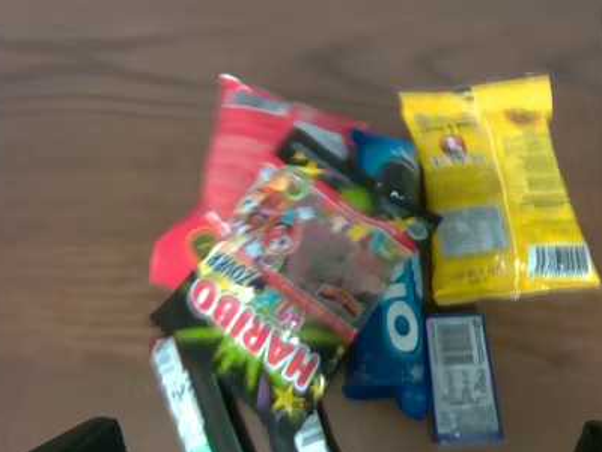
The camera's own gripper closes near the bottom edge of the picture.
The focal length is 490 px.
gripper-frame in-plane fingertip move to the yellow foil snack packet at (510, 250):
0.108 m right; 0.055 m down
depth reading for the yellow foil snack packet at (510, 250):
0.317 m
